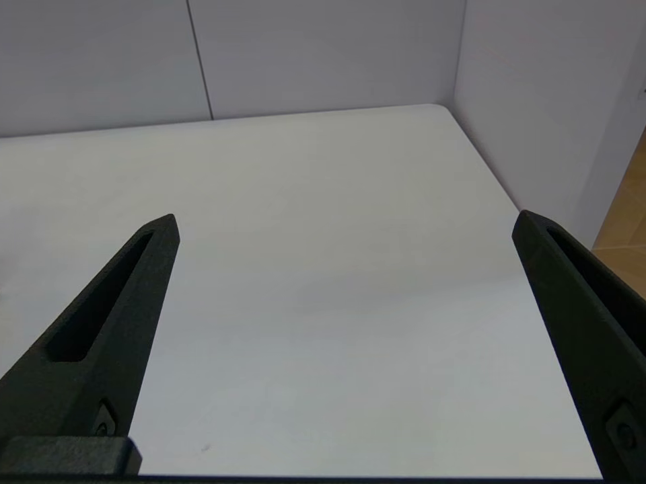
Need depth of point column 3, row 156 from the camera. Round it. Close to 64 cm.
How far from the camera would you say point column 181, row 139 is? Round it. The depth is 64 cm.
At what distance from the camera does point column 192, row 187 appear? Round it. I'd say 53 cm.
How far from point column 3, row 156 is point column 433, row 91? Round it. Somewhere around 67 cm.
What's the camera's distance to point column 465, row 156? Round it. I'd say 55 cm.
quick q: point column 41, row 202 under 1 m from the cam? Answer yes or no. yes
